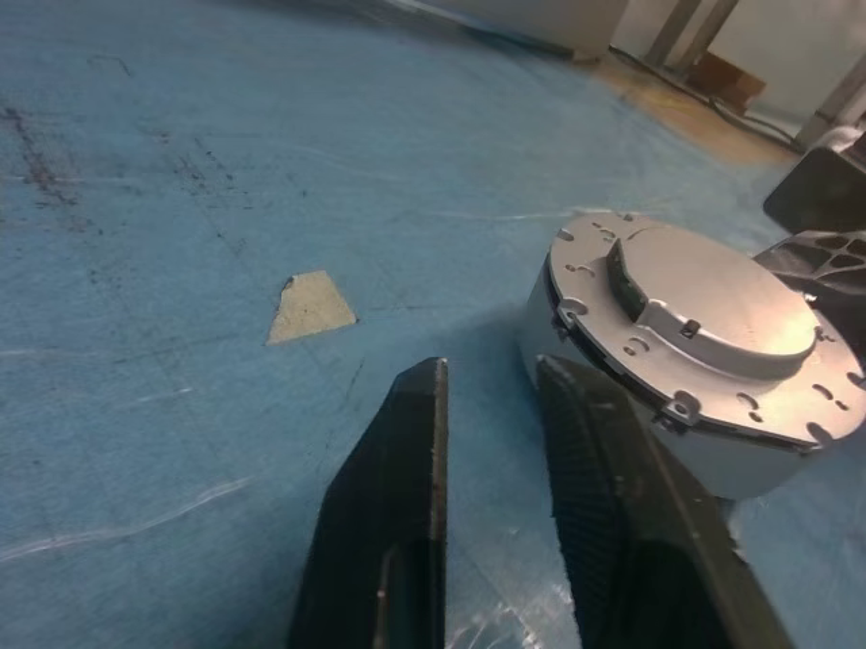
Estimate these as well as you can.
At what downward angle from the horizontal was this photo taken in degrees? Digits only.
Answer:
36
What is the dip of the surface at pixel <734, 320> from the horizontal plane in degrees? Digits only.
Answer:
7
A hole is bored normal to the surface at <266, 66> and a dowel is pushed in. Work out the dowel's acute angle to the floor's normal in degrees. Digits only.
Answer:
0
